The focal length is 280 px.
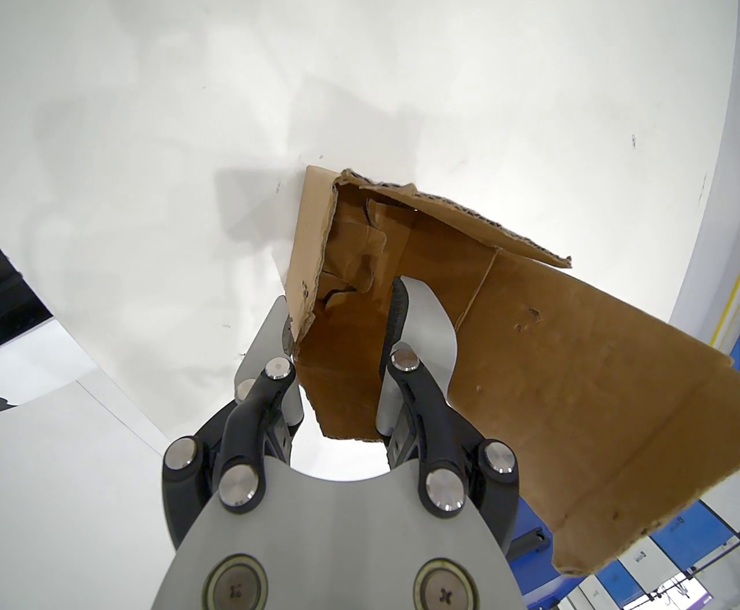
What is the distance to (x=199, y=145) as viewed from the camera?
0.483 feet

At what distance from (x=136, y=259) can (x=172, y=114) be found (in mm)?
82

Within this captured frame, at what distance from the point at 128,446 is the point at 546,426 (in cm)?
143.4

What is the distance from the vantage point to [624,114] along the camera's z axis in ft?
0.671

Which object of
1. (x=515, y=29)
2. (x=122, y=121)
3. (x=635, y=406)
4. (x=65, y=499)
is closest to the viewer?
(x=635, y=406)

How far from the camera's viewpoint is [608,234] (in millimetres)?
255

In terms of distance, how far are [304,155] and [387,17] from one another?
0.085 meters

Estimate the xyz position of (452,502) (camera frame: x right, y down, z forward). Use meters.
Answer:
(0.019, 0.040, 0.056)

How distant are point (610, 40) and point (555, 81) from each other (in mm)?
57

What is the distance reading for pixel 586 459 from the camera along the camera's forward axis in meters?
0.086

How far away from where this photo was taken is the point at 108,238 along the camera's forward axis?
0.507 feet

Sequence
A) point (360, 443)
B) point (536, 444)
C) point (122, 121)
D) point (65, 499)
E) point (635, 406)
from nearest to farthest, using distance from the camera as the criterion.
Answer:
point (635, 406), point (536, 444), point (122, 121), point (360, 443), point (65, 499)

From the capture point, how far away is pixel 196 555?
0.049 m

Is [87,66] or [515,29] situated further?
[515,29]

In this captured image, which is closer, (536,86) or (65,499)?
(536,86)

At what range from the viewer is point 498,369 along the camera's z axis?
120mm

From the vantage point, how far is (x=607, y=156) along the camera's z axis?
0.217 meters

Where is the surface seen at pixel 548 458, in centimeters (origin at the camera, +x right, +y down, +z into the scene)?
(6.7, 5.6, 9.8)

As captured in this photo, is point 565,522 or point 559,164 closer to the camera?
point 565,522

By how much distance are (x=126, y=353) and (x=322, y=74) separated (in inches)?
8.26

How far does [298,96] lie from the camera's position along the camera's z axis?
149mm

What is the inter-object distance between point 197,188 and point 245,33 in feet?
0.266

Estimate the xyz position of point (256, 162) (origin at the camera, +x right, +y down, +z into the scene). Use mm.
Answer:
(-58, -79, 158)
